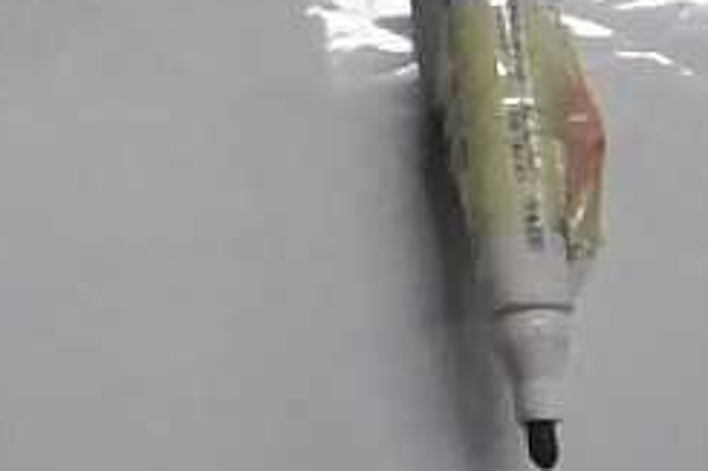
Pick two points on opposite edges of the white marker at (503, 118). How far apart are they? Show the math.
Real span ≈ 3.0 cm
Endpoints: (433, 135), (593, 97)
Span in pixels = √((593 - 433)² + (135 - 97)²) = 164 px
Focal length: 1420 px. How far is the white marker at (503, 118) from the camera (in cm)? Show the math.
Distance from the camera = focal length · real span / span in pixels = 1420 · 3.0 / 164 = 26.0 cm
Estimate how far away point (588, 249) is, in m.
0.25
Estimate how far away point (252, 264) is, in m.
0.26
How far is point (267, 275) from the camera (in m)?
0.26
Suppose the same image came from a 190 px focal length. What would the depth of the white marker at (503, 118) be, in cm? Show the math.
Distance from the camera = focal length · real span / span in pixels = 190 · 3.0 / 164 = 3.5 cm
